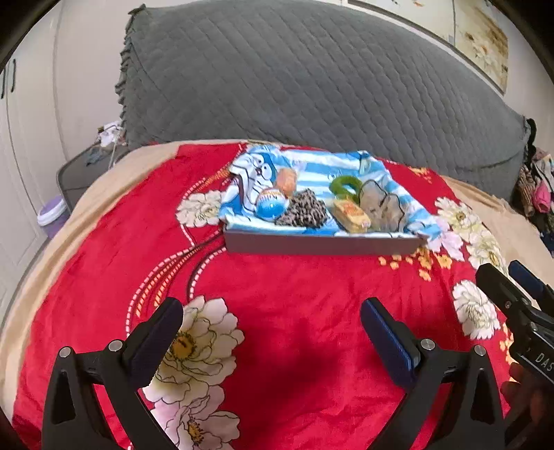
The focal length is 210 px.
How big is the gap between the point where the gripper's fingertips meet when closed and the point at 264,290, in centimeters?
12.5

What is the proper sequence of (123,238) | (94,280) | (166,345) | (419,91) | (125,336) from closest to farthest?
(166,345) → (125,336) → (94,280) → (123,238) → (419,91)

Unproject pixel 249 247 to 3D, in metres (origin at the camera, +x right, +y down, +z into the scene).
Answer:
(-0.033, 0.014, 0.289)

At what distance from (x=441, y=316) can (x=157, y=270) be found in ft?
1.255

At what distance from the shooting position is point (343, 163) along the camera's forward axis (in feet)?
1.437

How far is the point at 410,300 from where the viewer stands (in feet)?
0.767

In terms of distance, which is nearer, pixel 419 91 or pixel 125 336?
pixel 125 336

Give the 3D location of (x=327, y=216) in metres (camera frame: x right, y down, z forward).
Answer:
(0.084, -0.032, 0.333)

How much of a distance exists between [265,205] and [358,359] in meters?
0.238

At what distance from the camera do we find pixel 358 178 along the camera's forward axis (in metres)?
0.420

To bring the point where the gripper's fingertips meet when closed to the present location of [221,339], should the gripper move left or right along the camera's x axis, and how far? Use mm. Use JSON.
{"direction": "left", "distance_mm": 54}

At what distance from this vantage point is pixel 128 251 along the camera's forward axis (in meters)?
0.255

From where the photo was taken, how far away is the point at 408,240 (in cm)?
28.1

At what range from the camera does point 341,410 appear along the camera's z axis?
14.2 centimetres

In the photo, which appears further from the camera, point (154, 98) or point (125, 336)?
point (154, 98)

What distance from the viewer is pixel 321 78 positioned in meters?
0.527

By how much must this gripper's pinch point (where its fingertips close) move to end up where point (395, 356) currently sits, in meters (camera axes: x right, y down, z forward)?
(0.050, 0.014, -0.063)

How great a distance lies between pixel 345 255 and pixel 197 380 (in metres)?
0.250

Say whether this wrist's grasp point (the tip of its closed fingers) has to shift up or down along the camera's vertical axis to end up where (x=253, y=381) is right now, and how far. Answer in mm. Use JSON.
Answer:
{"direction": "down", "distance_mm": 101}

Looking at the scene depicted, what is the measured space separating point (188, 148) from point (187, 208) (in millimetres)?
299

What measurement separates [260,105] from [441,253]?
2.054ft

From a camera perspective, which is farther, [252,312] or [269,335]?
[252,312]

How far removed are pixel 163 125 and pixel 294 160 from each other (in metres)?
0.500

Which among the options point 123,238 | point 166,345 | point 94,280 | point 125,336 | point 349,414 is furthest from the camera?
point 123,238

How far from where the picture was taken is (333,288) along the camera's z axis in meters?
0.257

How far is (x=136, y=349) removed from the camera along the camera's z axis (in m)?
0.060

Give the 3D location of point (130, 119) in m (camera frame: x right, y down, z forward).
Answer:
(-0.528, -0.431, 0.563)
